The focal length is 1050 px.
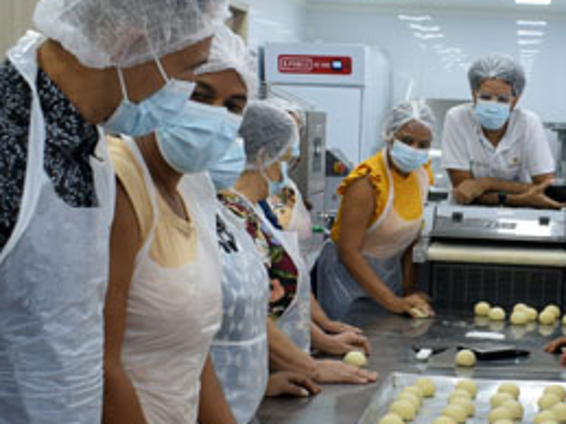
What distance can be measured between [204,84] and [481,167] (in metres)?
3.77

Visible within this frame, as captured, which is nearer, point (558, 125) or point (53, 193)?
point (53, 193)

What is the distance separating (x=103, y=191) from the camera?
168 centimetres

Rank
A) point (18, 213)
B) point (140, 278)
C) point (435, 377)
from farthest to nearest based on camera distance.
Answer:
point (435, 377) → point (140, 278) → point (18, 213)

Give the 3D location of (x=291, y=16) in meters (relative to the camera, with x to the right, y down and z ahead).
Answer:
(0.16, -2.79, 15.55)

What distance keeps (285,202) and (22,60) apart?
9.22 feet

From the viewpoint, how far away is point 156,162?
2.01 meters

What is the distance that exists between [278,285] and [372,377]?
422mm

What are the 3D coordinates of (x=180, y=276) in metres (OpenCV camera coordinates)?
(-0.18, 0.12, 1.94)

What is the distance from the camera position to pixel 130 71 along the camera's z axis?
1.73 meters

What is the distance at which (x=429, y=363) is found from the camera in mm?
3278

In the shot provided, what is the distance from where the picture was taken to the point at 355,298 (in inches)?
175

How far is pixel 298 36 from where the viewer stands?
1609 cm

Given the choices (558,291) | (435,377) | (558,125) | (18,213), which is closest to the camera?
(18,213)

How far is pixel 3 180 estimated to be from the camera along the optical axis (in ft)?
4.96

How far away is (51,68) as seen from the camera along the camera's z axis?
1679 mm

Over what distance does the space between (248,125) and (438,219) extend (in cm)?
166

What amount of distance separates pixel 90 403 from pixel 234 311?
2.83 feet

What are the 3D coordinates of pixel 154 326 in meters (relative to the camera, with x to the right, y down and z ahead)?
(-0.23, 0.21, 1.94)

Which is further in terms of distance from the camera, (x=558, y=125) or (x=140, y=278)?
(x=558, y=125)

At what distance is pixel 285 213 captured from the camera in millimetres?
4179

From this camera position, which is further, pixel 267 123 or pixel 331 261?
pixel 331 261

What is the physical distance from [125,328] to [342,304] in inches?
100
